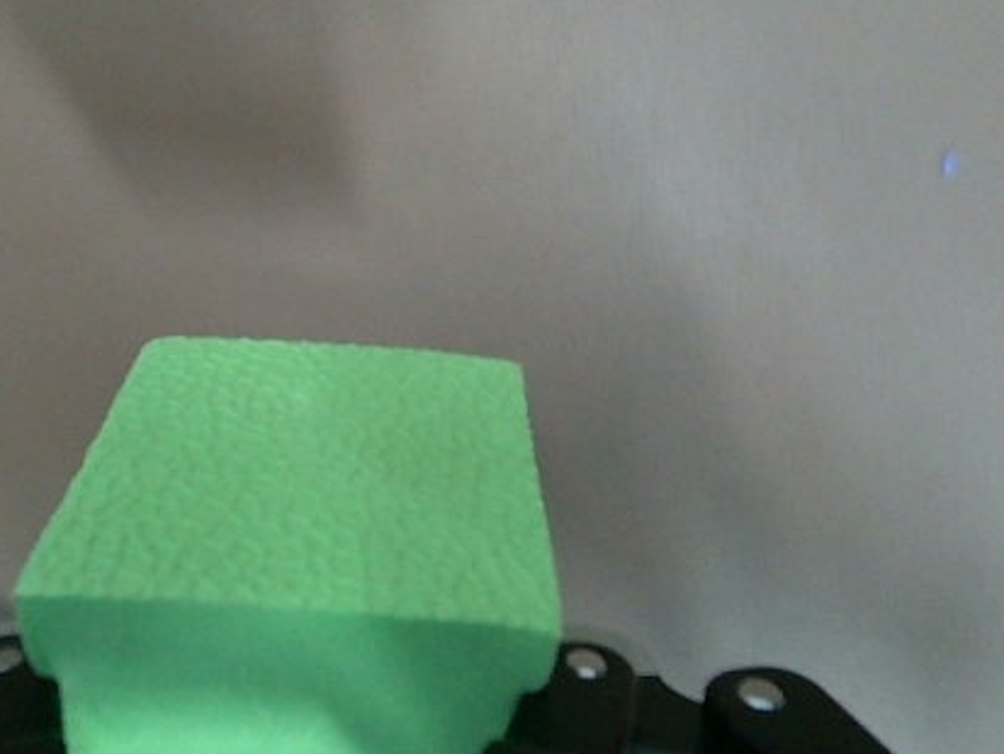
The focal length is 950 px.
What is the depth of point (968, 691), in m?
0.326
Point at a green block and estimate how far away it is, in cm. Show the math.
Position in the image: (290, 584)
Edge pixels: (20, 580), (555, 580)
Span in the image = 555 - 20 = 535 px
True span ≈ 6.1 cm
Distance from the camera = focal length · true span / span in the image = 950 · 6.1 / 535 = 10.8 cm
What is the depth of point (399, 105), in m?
0.250
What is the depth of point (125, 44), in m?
0.246
